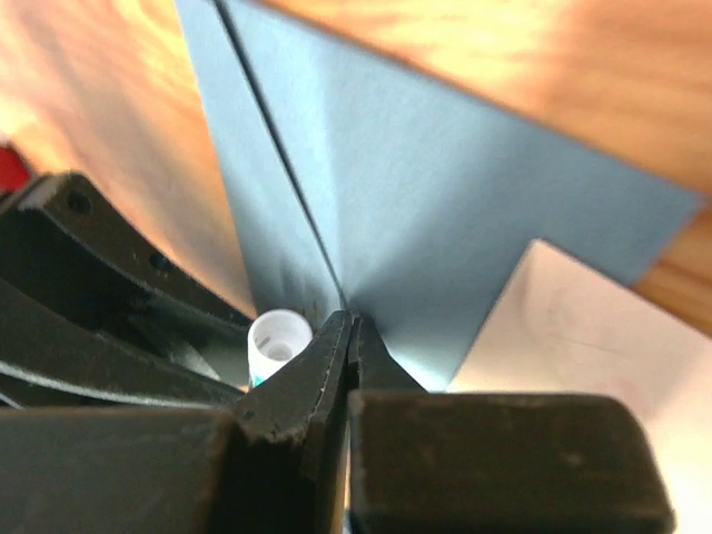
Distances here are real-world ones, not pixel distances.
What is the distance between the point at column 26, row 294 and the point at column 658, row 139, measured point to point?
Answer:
Roughly 17.4 cm
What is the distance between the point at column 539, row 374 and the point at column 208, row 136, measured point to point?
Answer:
Roughly 11.1 cm
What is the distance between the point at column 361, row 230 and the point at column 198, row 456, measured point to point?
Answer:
Roughly 8.9 cm
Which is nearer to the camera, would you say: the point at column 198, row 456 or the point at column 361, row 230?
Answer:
The point at column 198, row 456
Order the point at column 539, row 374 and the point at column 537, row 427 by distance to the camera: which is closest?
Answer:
The point at column 537, row 427
